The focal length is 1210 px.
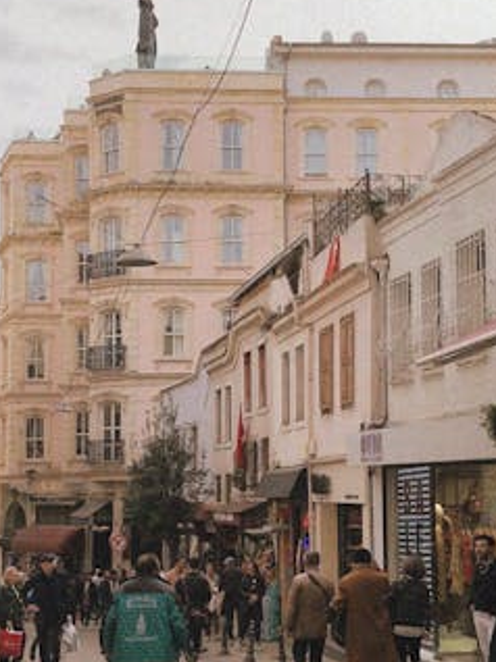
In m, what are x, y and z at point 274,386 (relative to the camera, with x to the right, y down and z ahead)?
(0.64, 1.36, 29.79)

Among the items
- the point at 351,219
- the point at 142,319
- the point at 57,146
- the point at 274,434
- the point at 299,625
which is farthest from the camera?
the point at 57,146

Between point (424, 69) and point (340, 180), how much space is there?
6736 mm

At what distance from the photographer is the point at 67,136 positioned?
55.6 meters

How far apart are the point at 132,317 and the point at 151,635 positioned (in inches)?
1583

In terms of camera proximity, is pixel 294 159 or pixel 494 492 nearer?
pixel 494 492

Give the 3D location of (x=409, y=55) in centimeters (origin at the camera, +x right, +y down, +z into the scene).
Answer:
(702, -1197, 5327)

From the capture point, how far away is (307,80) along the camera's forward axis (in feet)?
172

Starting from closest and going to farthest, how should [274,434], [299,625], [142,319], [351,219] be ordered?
[299,625], [351,219], [274,434], [142,319]

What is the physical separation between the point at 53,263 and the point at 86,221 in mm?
5496

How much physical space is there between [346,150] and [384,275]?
3125cm

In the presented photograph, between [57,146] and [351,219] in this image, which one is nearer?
[351,219]

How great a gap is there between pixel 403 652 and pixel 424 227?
7.66 metres

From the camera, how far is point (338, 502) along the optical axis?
23.5 metres

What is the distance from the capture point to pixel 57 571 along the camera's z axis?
17.2 m

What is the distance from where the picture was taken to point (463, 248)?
1741cm

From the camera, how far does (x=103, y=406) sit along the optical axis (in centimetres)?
5079

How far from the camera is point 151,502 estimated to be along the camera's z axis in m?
37.5

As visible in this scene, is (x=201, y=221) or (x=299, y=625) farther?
(x=201, y=221)

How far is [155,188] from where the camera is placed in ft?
162

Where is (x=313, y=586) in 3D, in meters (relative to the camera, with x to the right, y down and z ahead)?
(0.73, 2.83, 13.32)

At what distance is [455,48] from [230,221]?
12.8 meters

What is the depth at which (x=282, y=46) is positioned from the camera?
52.2 meters
